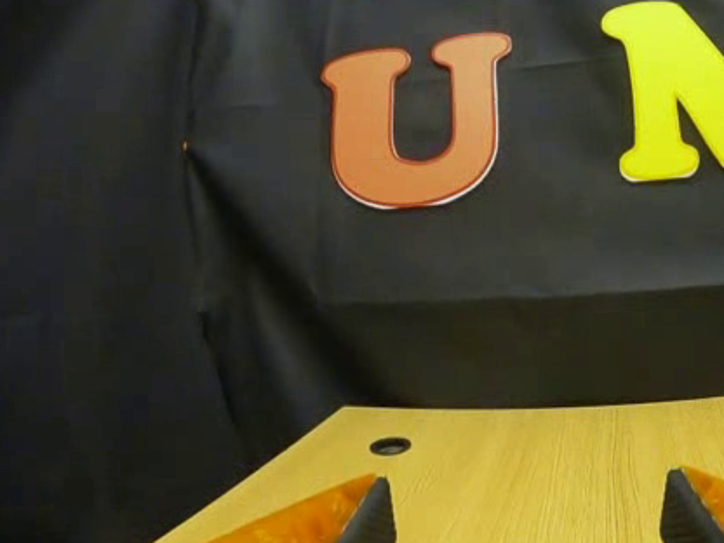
Q: What's the camera depth reading for point <723, 174> (inches)? Leave out the unit.
A: 23.6
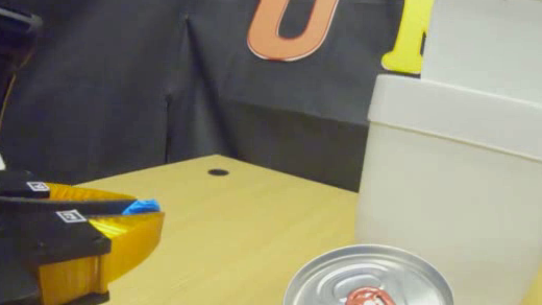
Q: What's the camera depth reading for point <298, 200> (inches)? Leave out the unit.
A: 27.7
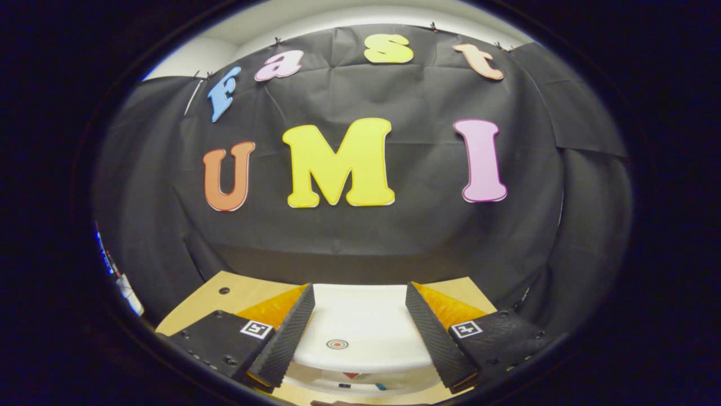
Q: What's the camera depth reading for point <416, 91> (inches)? Leave out the unit.
A: 18.0
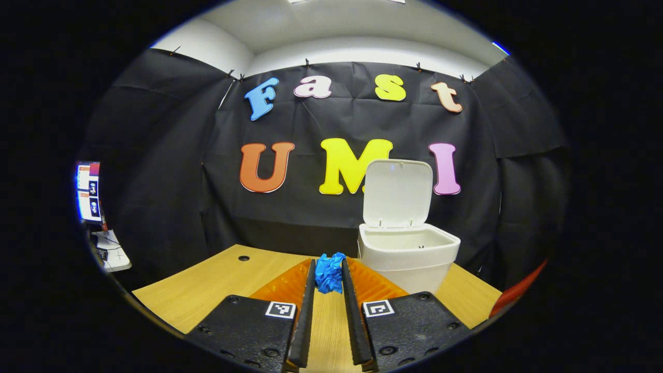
Q: What's the camera depth reading for point <312, 242> (inches)? Leave out the unit.
A: 28.4
